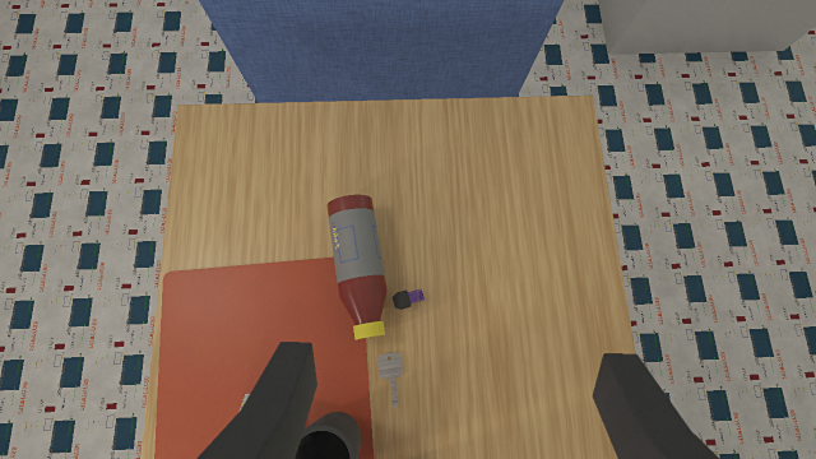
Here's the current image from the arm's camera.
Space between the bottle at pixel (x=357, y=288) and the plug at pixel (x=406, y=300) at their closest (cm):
0.8 centimeters
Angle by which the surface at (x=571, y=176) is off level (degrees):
0°
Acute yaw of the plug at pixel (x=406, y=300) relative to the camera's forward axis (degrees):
69°
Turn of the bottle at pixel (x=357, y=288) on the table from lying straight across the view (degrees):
80°
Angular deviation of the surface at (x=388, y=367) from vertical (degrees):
90°
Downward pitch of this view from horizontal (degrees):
75°
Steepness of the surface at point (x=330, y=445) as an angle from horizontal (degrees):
0°
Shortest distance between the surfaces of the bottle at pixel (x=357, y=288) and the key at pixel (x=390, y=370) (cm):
2.1 centimeters
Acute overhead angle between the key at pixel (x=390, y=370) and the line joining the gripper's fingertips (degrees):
80°
